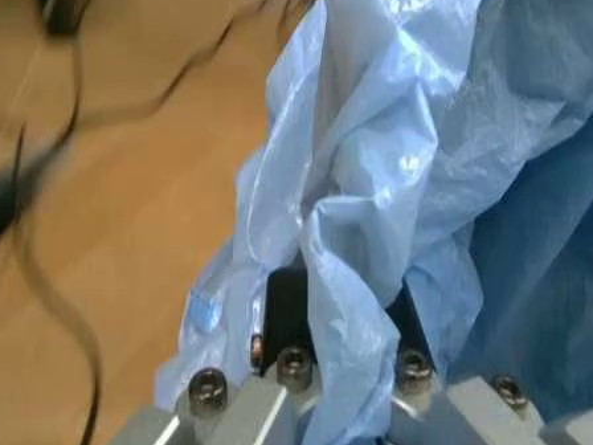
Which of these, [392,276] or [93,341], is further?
[93,341]

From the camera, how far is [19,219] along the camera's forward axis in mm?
593

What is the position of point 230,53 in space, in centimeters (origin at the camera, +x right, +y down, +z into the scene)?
(-12.7, -24.5, 85.1)

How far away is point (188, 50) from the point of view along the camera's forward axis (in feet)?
2.798

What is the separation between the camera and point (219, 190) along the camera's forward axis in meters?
0.641

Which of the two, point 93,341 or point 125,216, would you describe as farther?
point 125,216

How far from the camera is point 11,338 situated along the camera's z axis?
491 millimetres

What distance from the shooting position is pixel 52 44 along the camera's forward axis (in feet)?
2.777

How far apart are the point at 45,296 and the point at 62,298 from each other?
23 millimetres

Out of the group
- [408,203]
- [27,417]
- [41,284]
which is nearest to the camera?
[408,203]

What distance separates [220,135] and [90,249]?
0.810 ft

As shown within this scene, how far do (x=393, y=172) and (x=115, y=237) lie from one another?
0.551m

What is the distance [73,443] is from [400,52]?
0.459 m

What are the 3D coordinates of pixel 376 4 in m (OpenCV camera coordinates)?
(0.019, -0.038, 0.103)

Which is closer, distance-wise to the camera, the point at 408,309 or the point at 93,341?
the point at 408,309

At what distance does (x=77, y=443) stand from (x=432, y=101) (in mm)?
455

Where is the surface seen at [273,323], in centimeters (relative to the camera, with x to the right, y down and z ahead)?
(-0.6, 1.9, 10.6)

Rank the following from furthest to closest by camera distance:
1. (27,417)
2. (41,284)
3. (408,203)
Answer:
(41,284), (27,417), (408,203)

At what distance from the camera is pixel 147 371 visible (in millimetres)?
474

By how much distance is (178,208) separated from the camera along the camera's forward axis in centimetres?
61.6

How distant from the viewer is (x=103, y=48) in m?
0.847

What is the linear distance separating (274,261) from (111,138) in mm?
650

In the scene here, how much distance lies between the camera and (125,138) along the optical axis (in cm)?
69.9
